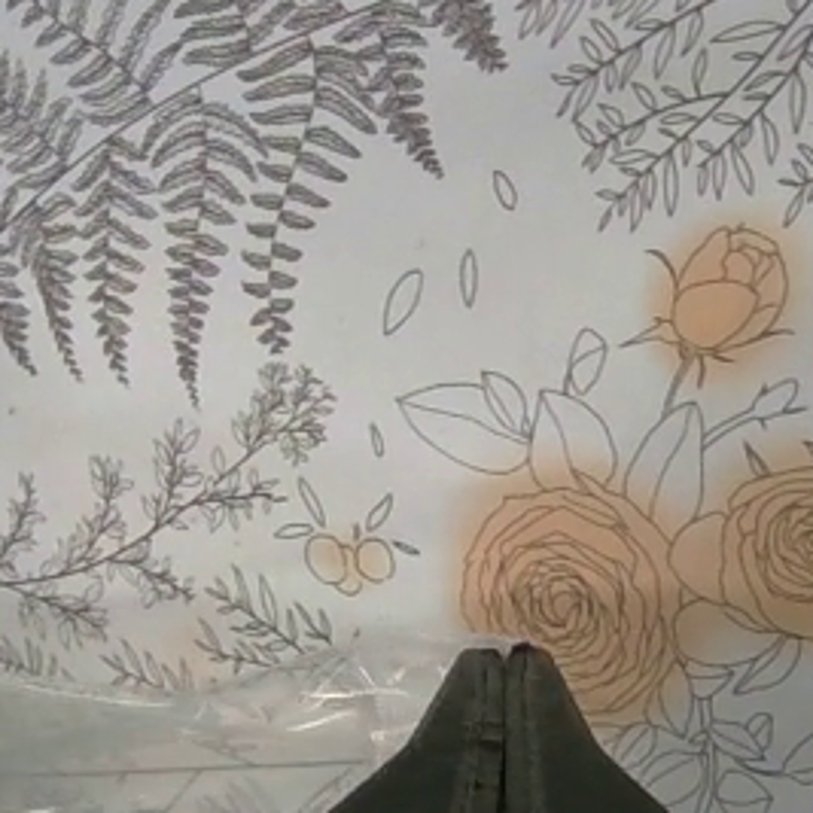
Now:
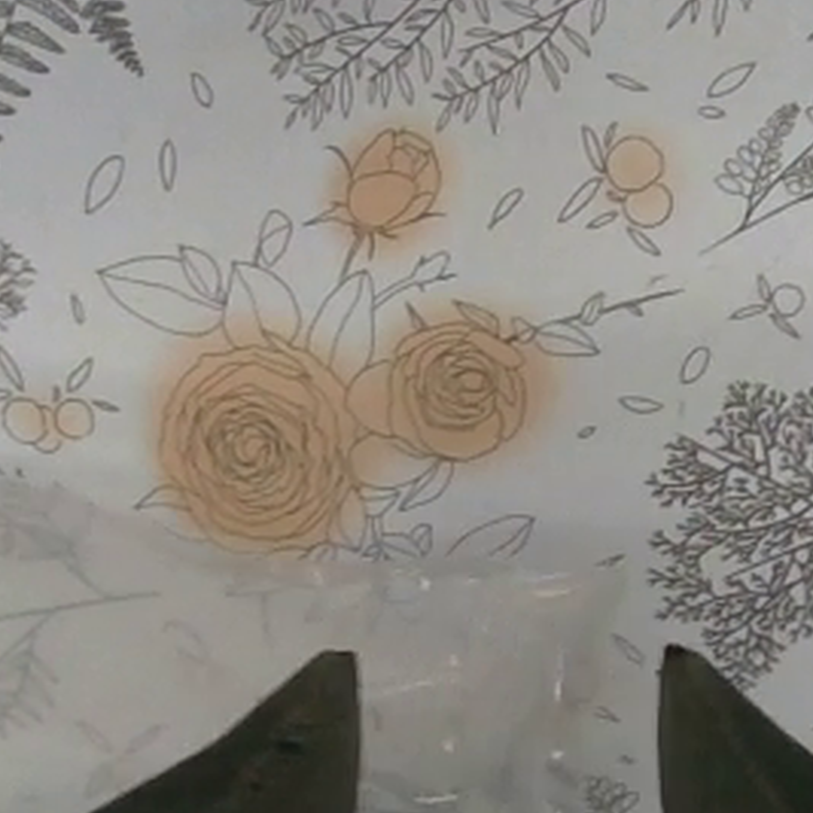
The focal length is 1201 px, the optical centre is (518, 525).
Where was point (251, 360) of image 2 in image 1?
[560, 505]
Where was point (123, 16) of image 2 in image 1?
[421, 111]
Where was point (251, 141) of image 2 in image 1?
[560, 248]
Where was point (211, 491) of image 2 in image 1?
hidden
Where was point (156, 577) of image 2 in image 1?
hidden
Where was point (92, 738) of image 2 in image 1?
out of view
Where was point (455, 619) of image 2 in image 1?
out of view
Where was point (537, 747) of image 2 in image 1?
out of view
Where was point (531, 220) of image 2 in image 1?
out of view
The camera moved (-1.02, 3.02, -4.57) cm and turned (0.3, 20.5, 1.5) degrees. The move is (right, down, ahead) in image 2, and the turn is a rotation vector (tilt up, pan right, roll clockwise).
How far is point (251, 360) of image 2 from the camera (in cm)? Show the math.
In image 1: (560, 505)
Lens distortion: small
With the camera's turn undone = (560, 505) rotated by (-0.3, -20.5, -1.5) degrees = (116, 515)
Disparity in y = 515 - 360 = 155 px
Pixels from centre = 515 - 525 = -10 px
Depth = (focal length · move down - pixels from centre · move ahead) / disparity = (1201 · 3.02 - (-10) · (-4.57)) / 155 = (3627.02 - 45.7) / 155 = 3581.32 / 155 = 23.1 cm
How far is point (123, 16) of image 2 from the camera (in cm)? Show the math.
In image 1: (421, 111)
Lens distortion: small
With the camera's turn undone = (421, 111) rotated by (-0.3, -20.5, -1.5) degrees = (-57, 85)
Disparity in x = -57 - 123 = -180 px
Pixels from centre = -57 - 518 = -575 px
Depth = (focal length · move right - pixels from centre · move ahead) / disparity = (1201 · (-1.02) - (-575) · (-4.57)) / (-180) = (-1225.02 - 2627.75) / (-180) = -3852.77 / (-180) = 21.4 cm
